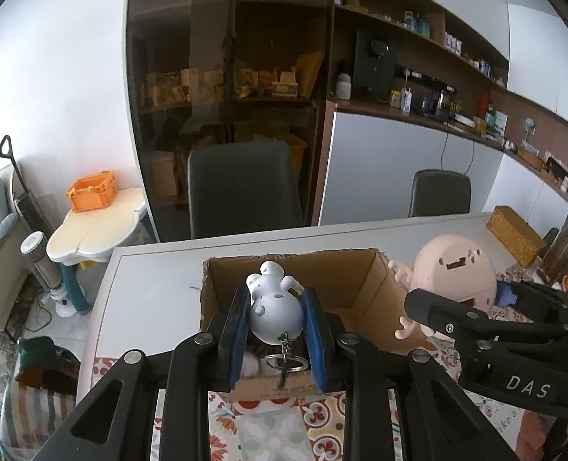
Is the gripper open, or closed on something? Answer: Closed on a white toy
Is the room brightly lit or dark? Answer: Brightly lit
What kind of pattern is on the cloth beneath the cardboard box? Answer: A patchwork of floral prints
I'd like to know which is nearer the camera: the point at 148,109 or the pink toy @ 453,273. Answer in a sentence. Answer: The pink toy @ 453,273 is closer to the camera.
